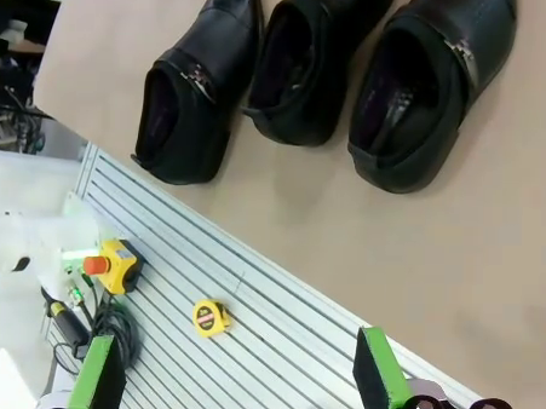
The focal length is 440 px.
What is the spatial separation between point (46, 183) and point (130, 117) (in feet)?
5.020

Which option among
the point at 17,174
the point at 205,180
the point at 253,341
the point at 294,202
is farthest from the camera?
the point at 17,174

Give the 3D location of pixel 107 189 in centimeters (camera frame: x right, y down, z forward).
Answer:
(-34.9, -3.3, 88.2)

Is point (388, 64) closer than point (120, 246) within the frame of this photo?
Yes

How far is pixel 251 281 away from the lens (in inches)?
25.97

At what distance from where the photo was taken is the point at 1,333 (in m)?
1.884

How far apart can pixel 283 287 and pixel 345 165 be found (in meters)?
0.257

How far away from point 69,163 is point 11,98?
0.930 m

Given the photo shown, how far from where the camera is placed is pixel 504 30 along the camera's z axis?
1.040 feet

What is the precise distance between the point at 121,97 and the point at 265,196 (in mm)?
324

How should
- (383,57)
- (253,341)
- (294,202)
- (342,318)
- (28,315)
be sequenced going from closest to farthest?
(383,57)
(294,202)
(342,318)
(253,341)
(28,315)

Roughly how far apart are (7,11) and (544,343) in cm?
184.3

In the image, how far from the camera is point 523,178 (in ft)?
1.089

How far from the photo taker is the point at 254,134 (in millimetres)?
497

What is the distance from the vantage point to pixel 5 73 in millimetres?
2340

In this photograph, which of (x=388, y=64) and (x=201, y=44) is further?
(x=201, y=44)

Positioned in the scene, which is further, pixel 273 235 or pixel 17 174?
pixel 17 174

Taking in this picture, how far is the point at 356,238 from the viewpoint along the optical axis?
1.377ft

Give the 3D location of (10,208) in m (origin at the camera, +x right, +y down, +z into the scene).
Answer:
(-1.207, 0.015, 1.777)

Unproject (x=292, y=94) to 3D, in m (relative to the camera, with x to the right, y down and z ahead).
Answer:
(0.018, -0.095, 0.375)

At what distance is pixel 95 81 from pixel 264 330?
50.2 cm

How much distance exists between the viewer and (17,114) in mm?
2848

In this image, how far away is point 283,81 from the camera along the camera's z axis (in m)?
0.390
